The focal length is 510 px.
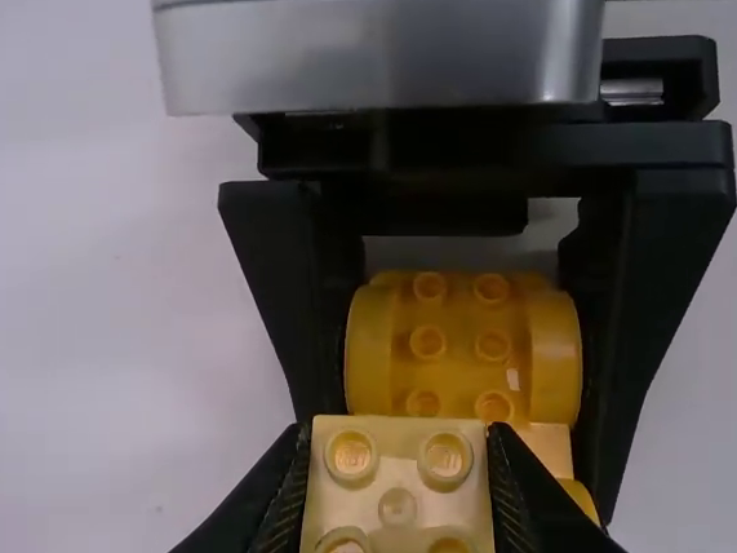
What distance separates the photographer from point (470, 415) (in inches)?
4.35

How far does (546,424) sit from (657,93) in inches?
2.91

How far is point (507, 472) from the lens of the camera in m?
0.07

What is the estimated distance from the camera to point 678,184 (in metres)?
0.09

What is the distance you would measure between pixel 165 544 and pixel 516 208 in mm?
131

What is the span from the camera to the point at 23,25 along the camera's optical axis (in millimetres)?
278

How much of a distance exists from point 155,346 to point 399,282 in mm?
89

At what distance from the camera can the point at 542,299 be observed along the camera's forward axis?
114 millimetres

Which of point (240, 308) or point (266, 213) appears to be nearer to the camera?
point (266, 213)

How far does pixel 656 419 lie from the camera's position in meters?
0.13

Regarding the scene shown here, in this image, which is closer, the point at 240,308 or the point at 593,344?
the point at 593,344

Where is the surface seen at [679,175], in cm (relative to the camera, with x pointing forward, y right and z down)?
(8.6, 5.5, -1.8)

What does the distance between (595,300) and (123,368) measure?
14.0 centimetres

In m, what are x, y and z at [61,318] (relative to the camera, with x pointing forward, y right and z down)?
(0.174, -0.104, 0.014)

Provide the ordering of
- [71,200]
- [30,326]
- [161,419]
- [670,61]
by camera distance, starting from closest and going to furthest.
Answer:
[670,61], [161,419], [30,326], [71,200]

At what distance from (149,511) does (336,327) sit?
3.05 inches

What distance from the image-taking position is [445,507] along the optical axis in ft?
0.28

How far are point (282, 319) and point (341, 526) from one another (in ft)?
0.14

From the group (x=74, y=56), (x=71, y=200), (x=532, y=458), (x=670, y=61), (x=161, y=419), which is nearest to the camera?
(x=532, y=458)

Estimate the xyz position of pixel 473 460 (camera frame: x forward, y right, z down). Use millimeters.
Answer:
(86, 18, 32)

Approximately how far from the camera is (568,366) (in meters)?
0.11

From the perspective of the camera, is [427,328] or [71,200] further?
[71,200]

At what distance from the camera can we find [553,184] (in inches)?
4.05
